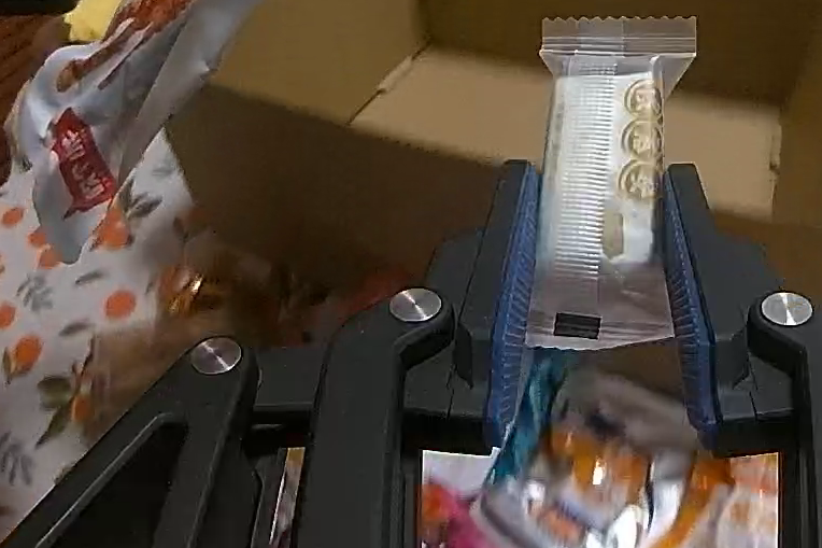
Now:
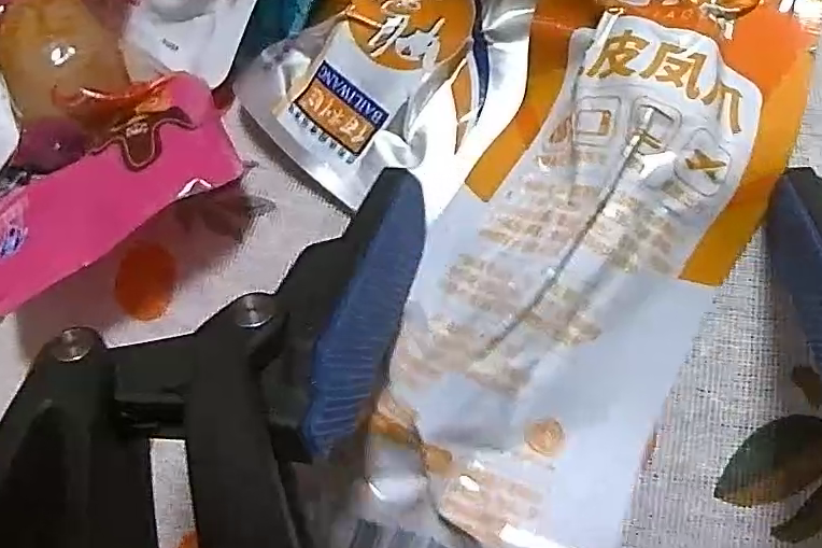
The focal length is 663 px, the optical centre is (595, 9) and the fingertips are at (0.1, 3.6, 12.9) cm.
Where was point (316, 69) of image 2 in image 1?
[551, 500]
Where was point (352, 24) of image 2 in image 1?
[576, 476]
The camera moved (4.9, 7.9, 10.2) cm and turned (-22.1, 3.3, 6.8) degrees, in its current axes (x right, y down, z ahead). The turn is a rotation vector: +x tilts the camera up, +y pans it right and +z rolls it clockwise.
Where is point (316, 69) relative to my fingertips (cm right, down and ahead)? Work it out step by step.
Match in image 1: (551, 500)
Lens distortion: too large to triangulate
Estimated depth ≈ 13.6 cm
Right of the camera ≈ -6.1 cm
Down from the camera ≈ 1.3 cm
From the fingertips = (right, down, depth) − fingertips = (-6.1, 1.3, 13.6) − (0.1, 3.6, 12.9) = (-6.2, -2.3, 0.7) cm
Would closing now pinch that exact spot? no
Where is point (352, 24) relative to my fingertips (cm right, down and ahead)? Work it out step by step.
Match in image 1: (576, 476)
Lens distortion: too large to triangulate
Estimated depth ≈ 14.1 cm
Right of the camera ≈ -5.4 cm
Down from the camera ≈ 0.3 cm
From the fingertips = (right, down, depth) − fingertips = (-5.4, 0.3, 14.1) − (0.1, 3.6, 12.9) = (-5.5, -3.3, 1.2) cm
Would closing now pinch that exact spot? no
